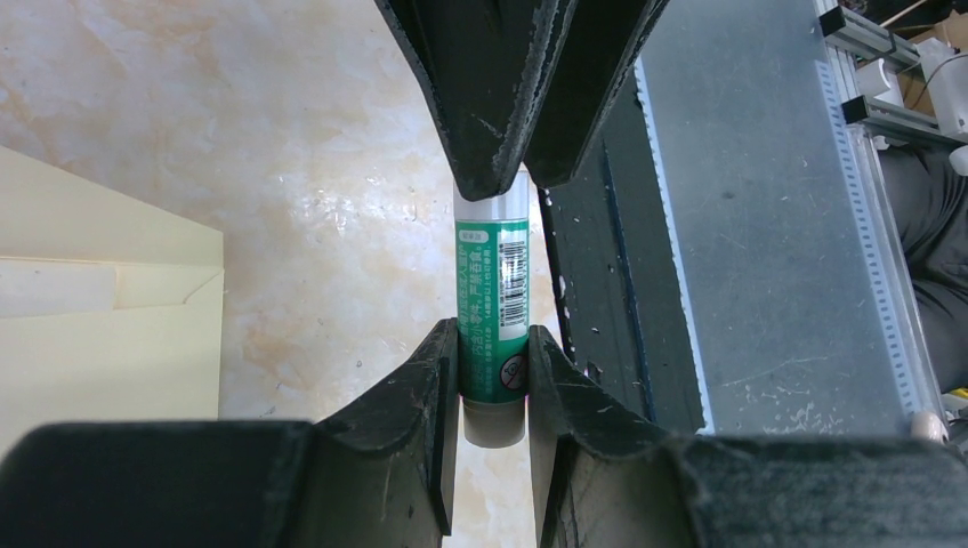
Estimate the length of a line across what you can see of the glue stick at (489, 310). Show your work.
Physical size: about 1.8 cm
Edges: (458, 311), (528, 310)
Size in the image = sqrt((528 - 458)^2 + (311 - 310)^2) = 70 px
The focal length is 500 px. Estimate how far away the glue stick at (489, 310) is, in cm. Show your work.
Depth = focal length * physical size / size in the image = 500 * 1.8 / 70 = 12.9 cm
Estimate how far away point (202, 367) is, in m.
0.213
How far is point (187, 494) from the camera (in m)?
0.031
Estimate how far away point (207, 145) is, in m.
0.233
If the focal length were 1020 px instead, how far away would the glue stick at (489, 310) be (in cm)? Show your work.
Depth = focal length * physical size / size in the image = 1020 * 1.8 / 70 = 26.2 cm
